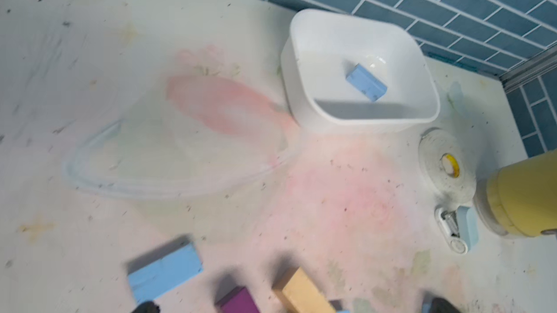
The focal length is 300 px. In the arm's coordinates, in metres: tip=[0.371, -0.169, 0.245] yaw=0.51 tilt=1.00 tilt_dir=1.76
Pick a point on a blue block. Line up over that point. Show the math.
Blue block: pixel (176, 267)
Going straight down, the gripper lands at: (184, 294)
Error right in the picture ~ -0.012 m
Error up in the picture ~ 0.021 m
Picture right, in the arm's axes = (cos(yaw), sin(yaw)) = (cos(0.51), sin(0.51)) = (0.873, 0.488)
Picture up, in the arm's axes = (-sin(yaw), cos(yaw)) = (-0.488, 0.873)
Move = error right * picture right + error up * picture up = -0.012 * (0.873, 0.488) + 0.021 * (-0.488, 0.873) = (-0.021, 0.012) m
Goal = tip + move = (0.371, -0.169) + (-0.021, 0.012) = (0.350, -0.157) m
Length of the move = sqrt((-0.021)**2 + 0.012**2) = 0.024 m
Lined up before moving (within 0.02 m)? 0.024 >= 0.02, so no
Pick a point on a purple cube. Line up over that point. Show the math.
Purple cube: pixel (238, 310)
Going straight down, the gripper lands at: (184, 294)
Error right in the picture ~ 0.046 m
Error up in the picture ~ -0.013 m
Picture right, in the arm's axes = (cos(yaw), sin(yaw)) = (cos(0.51), sin(0.51)) = (0.873, 0.488)
Picture up, in the arm's axes = (-sin(yaw), cos(yaw)) = (-0.488, 0.873)
Move = error right * picture right + error up * picture up = 0.046 * (0.873, 0.488) + (-0.013) * (-0.488, 0.873) = (0.047, 0.011) m
Goal = tip + move = (0.371, -0.169) + (0.047, 0.011) = (0.418, -0.158) m
Length of the move = sqrt(0.047**2 + 0.011**2) = 0.048 m
Lined up before moving (within 0.02 m)? 0.048 >= 0.02, so no
